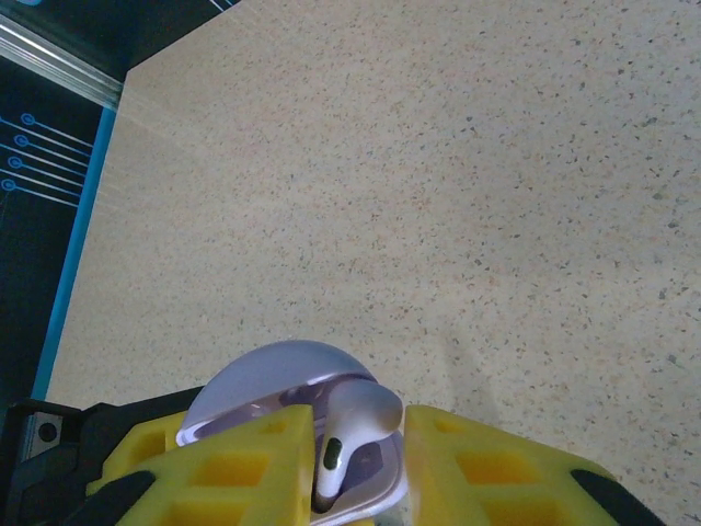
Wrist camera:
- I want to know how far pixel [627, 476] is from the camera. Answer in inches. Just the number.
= 8.0
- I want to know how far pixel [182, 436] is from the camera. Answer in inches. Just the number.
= 3.8
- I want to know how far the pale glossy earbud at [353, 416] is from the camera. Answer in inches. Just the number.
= 3.4
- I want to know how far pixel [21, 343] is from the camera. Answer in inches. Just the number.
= 25.6
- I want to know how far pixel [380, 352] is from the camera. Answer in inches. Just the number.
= 11.8
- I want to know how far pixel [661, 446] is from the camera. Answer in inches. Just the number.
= 7.8
